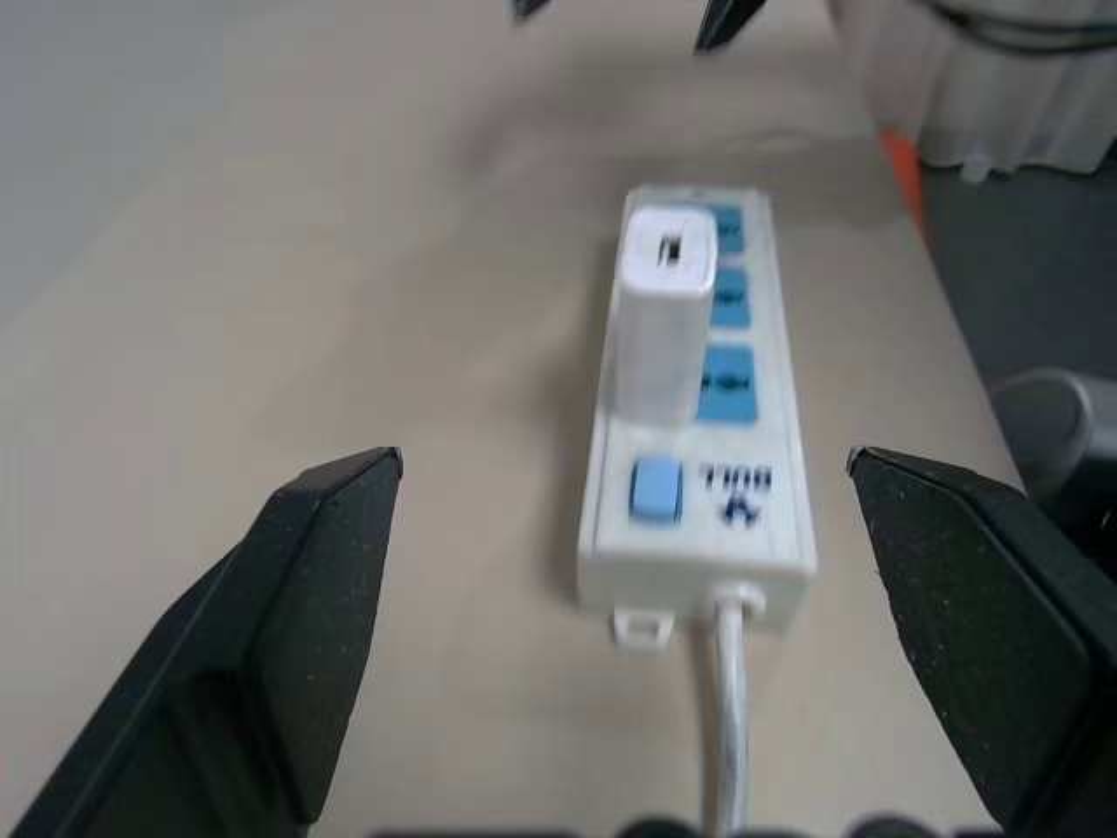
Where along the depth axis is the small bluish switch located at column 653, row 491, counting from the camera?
15.4 centimeters.
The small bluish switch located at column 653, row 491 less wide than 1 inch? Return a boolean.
True
